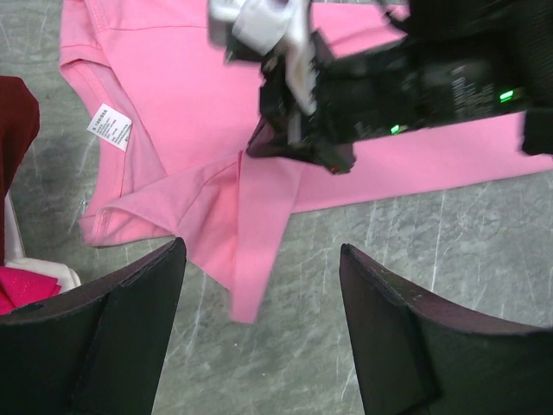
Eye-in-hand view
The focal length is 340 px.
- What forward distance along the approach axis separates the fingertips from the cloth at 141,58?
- 254 millimetres
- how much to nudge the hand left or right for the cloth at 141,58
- left by 134 millimetres
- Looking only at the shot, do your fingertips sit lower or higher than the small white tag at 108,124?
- lower
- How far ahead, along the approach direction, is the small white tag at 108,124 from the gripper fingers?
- 188 millimetres
